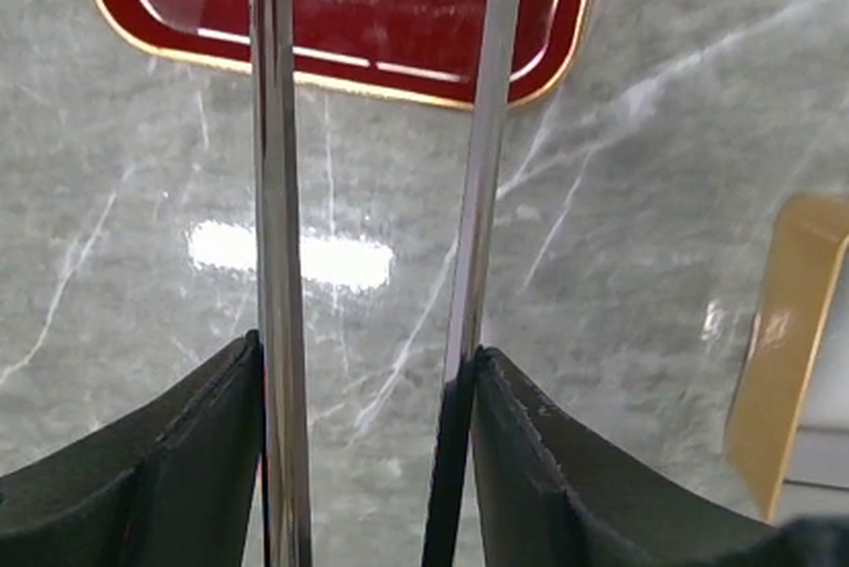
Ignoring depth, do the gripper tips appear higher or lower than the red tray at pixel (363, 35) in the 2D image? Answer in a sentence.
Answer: In the 2D image, the gripper tips appear lower than the red tray at pixel (363, 35).
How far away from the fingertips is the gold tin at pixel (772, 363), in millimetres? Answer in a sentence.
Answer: The gold tin at pixel (772, 363) is located 193 millimetres from the end effector's fingertips.
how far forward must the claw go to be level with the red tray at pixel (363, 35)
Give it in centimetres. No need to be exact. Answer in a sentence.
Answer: Along where the gripper points, the separation between its tips and the red tray at pixel (363, 35) is 16 centimetres.
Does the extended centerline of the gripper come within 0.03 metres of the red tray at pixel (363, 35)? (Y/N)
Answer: N
